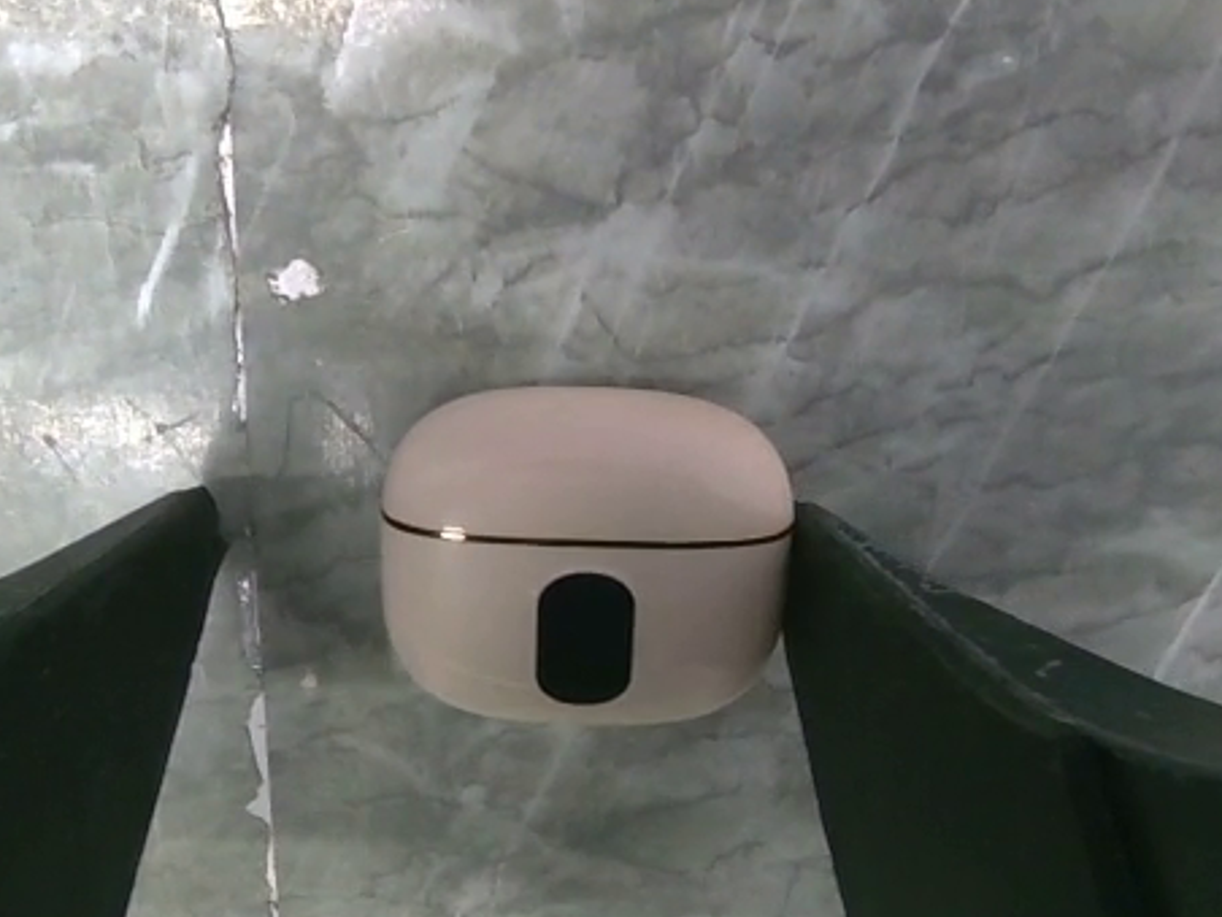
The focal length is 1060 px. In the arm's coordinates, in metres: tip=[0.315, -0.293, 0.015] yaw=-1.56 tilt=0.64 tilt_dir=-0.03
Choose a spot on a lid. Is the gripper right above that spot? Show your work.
Lid: at (566, 463)
Going straight down, the gripper lands at: (492, 522)
Offset right in the picture ~ 0.009 m
Offset up in the picture ~ 0.015 m
Picture right, in the arm's axes = (cos(yaw), sin(yaw)) = (cos(-1.56), sin(-1.56)) = (0.011, -1.000)
Picture up, in the arm's axes = (-sin(yaw), cos(yaw)) = (1.000, 0.011)
Move = offset right * picture right + offset up * picture up = 0.009 * (0.011, -1.000) + 0.015 * (1.000, 0.011) = (0.015, -0.009) m
Target = tip + move = (0.315, -0.293) + (0.015, -0.009) = (0.330, -0.302) m
Distance to move = sqrt(0.015**2 + (-0.009)**2) = 0.017 m
Lined up (within 0.02 m)? 0.017 < 0.02, so yes
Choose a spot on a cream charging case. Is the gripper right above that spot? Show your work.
Cream charging case: at (582, 539)
Going straight down, the gripper lands at: (492, 522)
Offset right in the picture ~ 0.011 m
Offset up in the picture ~ 0.006 m
Picture right, in the arm's axes = (cos(yaw), sin(yaw)) = (cos(-1.56), sin(-1.56)) = (0.011, -1.000)
Picture up, in the arm's axes = (-sin(yaw), cos(yaw)) = (1.000, 0.011)
Move = offset right * picture right + offset up * picture up = 0.011 * (0.011, -1.000) + 0.006 * (1.000, 0.011) = (0.006, -0.011) m
Target = tip + move = (0.315, -0.293) + (0.006, -0.011) = (0.321, -0.304) m
Distance to move = sqrt(0.006**2 + (-0.011)**2) = 0.013 m
Lined up (within 0.02 m)? 0.013 < 0.02, so yes
